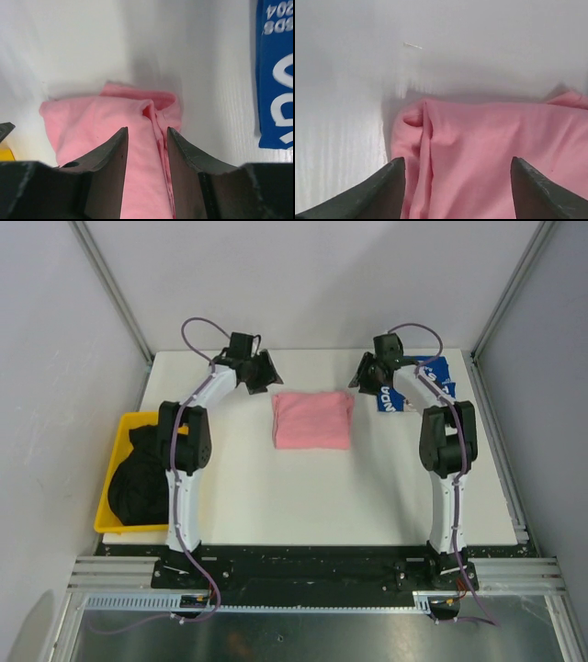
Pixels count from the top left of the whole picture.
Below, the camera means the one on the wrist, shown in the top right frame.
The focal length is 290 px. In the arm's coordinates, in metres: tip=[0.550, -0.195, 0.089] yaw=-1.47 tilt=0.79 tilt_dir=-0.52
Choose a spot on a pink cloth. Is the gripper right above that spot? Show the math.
Pink cloth: at (520, 149)
Spot straight below the gripper: (414, 134)
Offset right in the picture ~ 0.084 m
Offset up in the picture ~ -0.023 m
Picture right, in the arm's axes = (cos(yaw), sin(yaw)) = (cos(-1.47), sin(-1.47)) = (0.101, -0.995)
Picture up, in the arm's axes = (-sin(yaw), cos(yaw)) = (0.995, 0.101)
Move = offset right * picture right + offset up * picture up = 0.084 * (0.101, -0.995) + (-0.023) * (0.995, 0.101) = (-0.014, -0.086) m
Target = tip + move = (0.550, -0.195) + (-0.014, -0.086) = (0.536, -0.281) m
Length of the move = sqrt((-0.014)**2 + (-0.086)**2) = 0.087 m
Lined up (within 0.02 m)? 0.087 >= 0.02, so no
